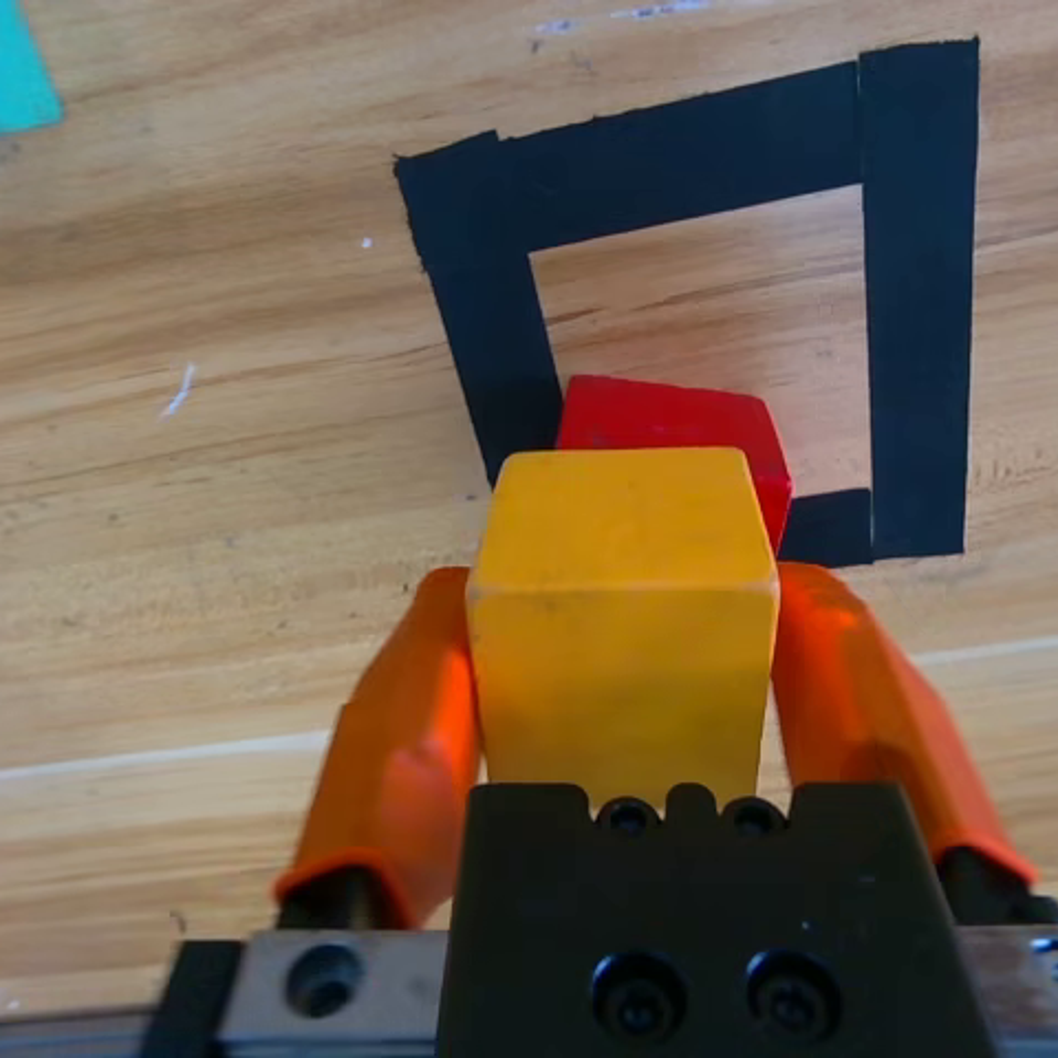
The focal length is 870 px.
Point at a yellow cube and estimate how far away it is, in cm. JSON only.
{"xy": [622, 616], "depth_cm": 11.4}
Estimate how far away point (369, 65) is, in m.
0.15
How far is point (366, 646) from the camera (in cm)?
21.4
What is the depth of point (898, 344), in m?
0.17
